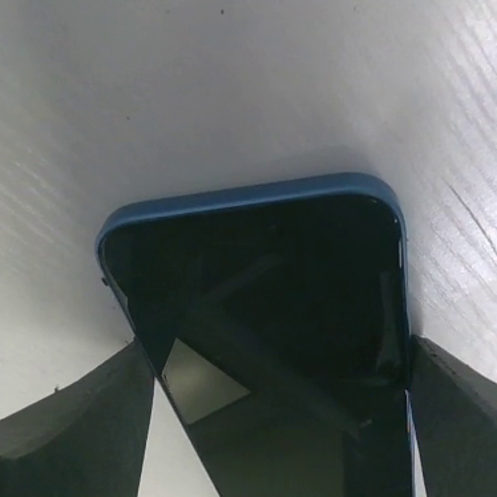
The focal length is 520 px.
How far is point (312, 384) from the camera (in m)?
0.147
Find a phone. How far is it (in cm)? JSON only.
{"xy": [259, 293], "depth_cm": 12.6}
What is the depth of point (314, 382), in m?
0.146
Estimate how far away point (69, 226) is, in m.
0.125
